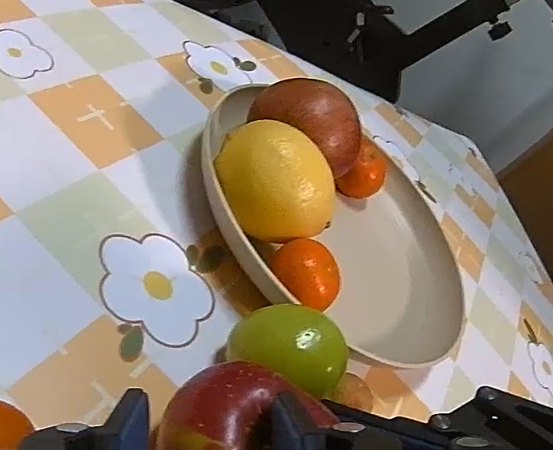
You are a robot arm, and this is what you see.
Input: Estimate how far from the lens the spot at pixel (327,126) is.
Output: That's 0.304 m.
Input: Estimate how far from the lens the spot at pixel (217,205) is.
Output: That's 0.263 m.
Input: Estimate how far from the lens the spot at pixel (333,341) is.
Output: That's 0.222 m.
